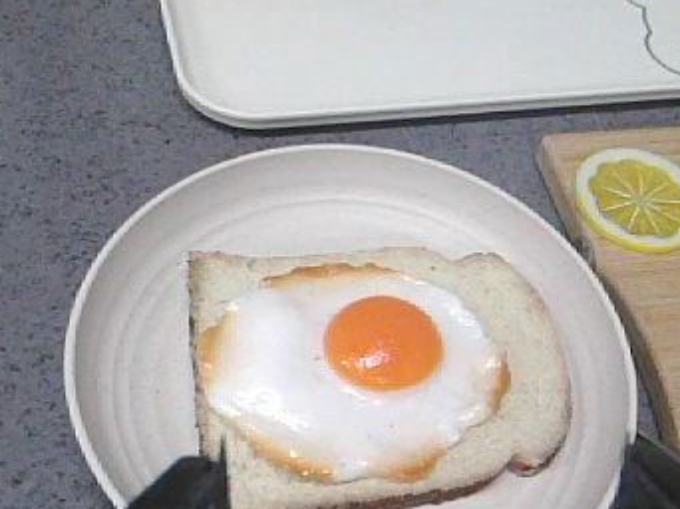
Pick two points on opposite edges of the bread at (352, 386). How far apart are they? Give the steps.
Real size ≈ 13.2 cm
Endpoints: (195, 393), (567, 378)
Apparent size = √((567 − 195)² + (393 − 378)²) = 372 px
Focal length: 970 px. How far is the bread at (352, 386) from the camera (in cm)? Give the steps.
Distance = focal length × real size / apparent size = 970 × 13.2 / 372 = 34.4 cm
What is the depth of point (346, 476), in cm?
31.5
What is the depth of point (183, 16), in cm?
47.0
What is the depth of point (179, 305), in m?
0.36
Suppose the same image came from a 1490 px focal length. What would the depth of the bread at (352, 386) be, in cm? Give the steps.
Distance = focal length × real size / apparent size = 1490 × 13.2 / 372 = 52.9 cm
